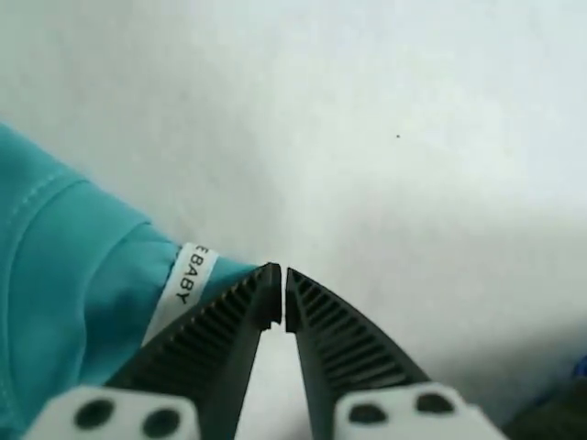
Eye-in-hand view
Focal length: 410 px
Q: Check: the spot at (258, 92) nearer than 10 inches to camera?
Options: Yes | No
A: Yes
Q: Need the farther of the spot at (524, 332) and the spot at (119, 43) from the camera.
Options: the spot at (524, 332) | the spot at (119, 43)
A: the spot at (524, 332)
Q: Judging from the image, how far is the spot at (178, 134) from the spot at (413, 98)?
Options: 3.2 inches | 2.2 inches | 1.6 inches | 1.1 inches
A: 3.2 inches
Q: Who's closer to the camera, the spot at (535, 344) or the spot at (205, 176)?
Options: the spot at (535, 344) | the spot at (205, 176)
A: the spot at (205, 176)
